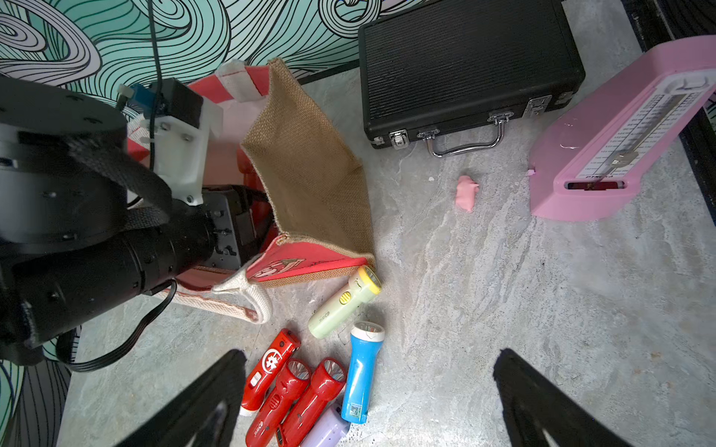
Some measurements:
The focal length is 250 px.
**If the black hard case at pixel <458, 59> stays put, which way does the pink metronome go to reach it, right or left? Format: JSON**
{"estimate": "left"}

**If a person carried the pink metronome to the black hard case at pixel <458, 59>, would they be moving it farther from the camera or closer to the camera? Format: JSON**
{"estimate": "farther"}

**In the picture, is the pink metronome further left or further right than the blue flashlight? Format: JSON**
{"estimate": "right"}

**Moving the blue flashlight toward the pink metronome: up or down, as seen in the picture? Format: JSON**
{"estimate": "up"}

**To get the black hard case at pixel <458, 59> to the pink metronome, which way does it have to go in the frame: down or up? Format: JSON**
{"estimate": "down"}

